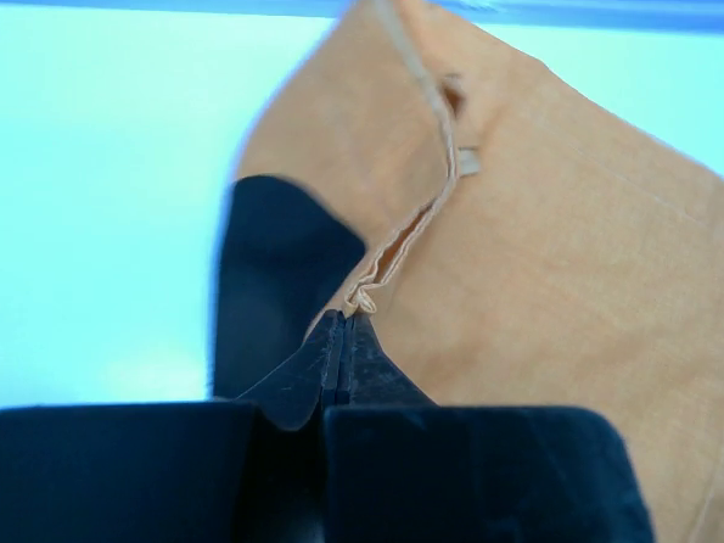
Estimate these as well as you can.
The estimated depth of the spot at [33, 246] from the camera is 0.300 m.
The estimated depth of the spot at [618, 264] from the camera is 0.320 m.
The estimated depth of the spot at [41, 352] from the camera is 0.286 m.
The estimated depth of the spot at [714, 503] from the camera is 0.289 m.
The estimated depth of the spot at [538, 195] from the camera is 0.326 m.
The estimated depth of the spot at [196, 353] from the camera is 0.293 m.
